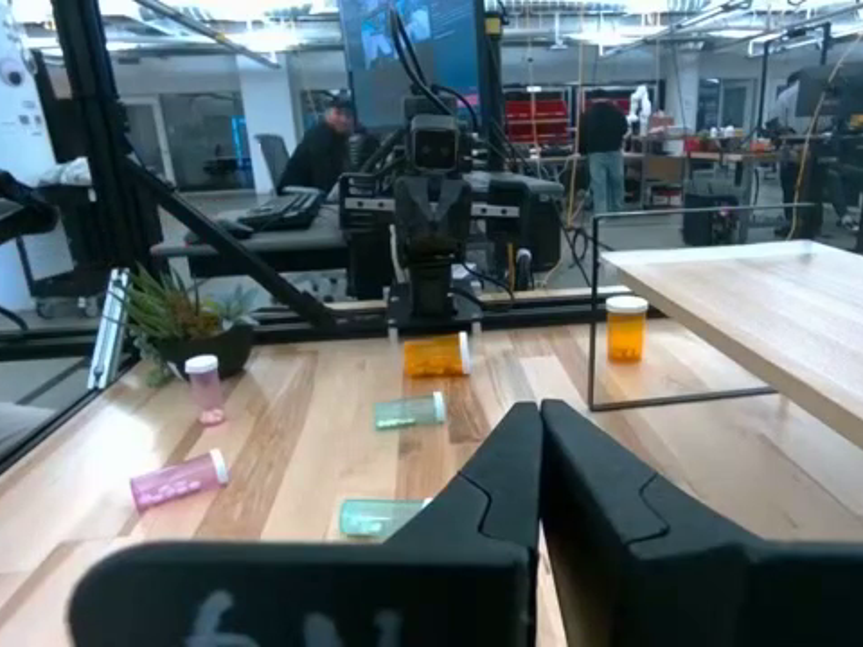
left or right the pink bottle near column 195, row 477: Left
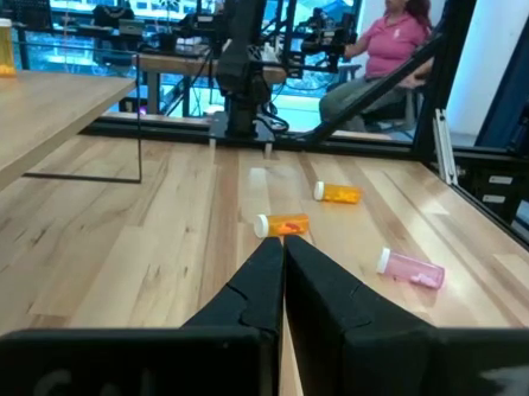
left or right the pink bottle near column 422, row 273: Right
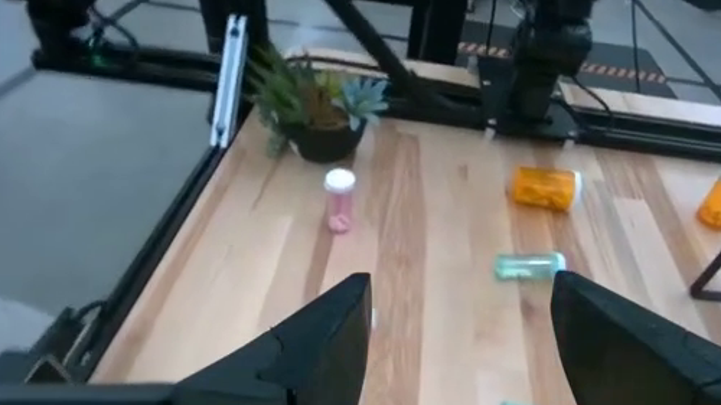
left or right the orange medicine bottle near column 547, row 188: Right
